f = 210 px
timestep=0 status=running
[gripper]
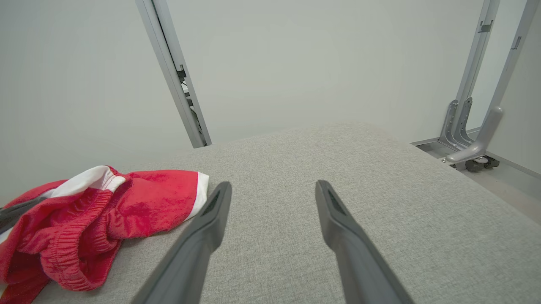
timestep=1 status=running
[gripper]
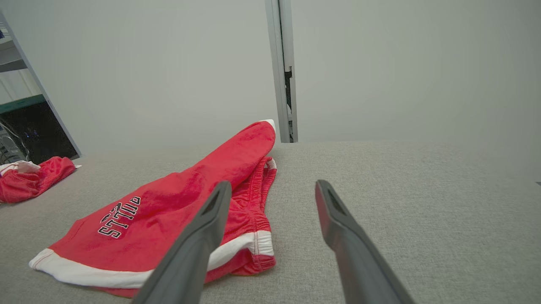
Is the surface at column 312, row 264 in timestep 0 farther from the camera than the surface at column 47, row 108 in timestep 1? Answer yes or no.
No.

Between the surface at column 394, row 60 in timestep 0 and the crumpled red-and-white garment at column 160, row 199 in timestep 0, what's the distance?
Roughly 80.1 cm.

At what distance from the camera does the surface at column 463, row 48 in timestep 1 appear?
Roughly 55.8 cm.

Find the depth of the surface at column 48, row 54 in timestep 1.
Roughly 74.9 cm.

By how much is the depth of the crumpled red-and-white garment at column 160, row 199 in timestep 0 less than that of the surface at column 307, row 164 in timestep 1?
14.2 cm.

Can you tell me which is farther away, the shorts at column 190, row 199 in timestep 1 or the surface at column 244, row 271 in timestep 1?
The shorts at column 190, row 199 in timestep 1.

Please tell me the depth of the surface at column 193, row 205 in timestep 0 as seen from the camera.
Roughly 24.0 cm.

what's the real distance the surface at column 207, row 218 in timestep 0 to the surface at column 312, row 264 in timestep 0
Roughly 13.3 cm.

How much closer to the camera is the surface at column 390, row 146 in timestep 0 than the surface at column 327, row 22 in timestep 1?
26.8 cm.

